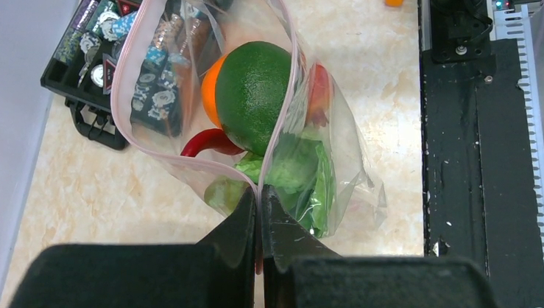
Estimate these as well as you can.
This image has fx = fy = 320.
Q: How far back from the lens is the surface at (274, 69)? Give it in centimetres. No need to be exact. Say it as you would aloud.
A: eighteen centimetres
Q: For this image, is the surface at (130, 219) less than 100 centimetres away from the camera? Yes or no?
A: yes
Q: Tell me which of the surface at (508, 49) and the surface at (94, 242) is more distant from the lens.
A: the surface at (94, 242)
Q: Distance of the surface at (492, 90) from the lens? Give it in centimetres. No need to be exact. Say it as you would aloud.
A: forty-two centimetres
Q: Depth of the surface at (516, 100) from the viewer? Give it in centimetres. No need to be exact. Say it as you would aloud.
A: forty-one centimetres
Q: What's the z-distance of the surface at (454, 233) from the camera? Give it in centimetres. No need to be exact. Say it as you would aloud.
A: forty centimetres
